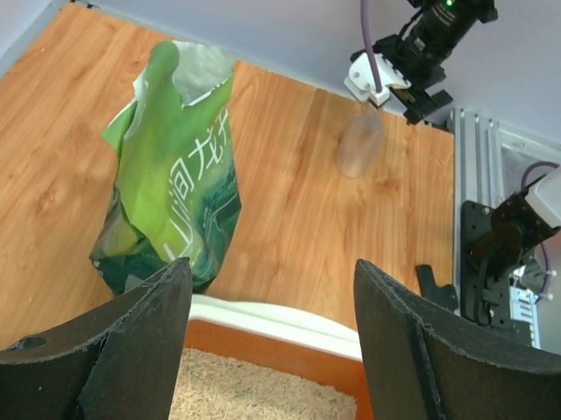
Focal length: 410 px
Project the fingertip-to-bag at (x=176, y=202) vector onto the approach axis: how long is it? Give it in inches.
~5.4 in

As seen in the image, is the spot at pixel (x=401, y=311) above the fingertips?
no

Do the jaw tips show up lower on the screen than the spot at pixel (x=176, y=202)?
yes

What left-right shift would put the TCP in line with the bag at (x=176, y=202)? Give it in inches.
3.1 in to the left

